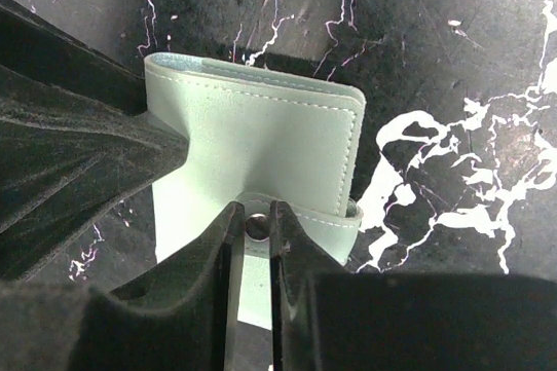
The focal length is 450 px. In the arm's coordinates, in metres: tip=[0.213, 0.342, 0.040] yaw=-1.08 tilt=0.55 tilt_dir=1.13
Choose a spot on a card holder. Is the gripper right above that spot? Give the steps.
Card holder: at (269, 123)
Where the gripper would land: (261, 202)
Offset right in the image ≈ 0.003 m
Offset up in the image ≈ 0.029 m
Image right, in the arm's axes = (cos(yaw), sin(yaw)) = (cos(-1.08), sin(-1.08)) = (0.471, -0.882)
Image up, in the arm's axes = (-sin(yaw), cos(yaw)) = (0.882, 0.471)
Move = offset right × image right + offset up × image up = 0.003 × (0.471, -0.882) + 0.029 × (0.882, 0.471) = (0.027, 0.011) m
New position = tip + move = (0.213, 0.342) + (0.027, 0.011) = (0.240, 0.353) m
Distance to move = √(0.027² + 0.011²) = 0.029 m
Lined up (within 0.02 m)? 0.029 ≥ 0.02, so no
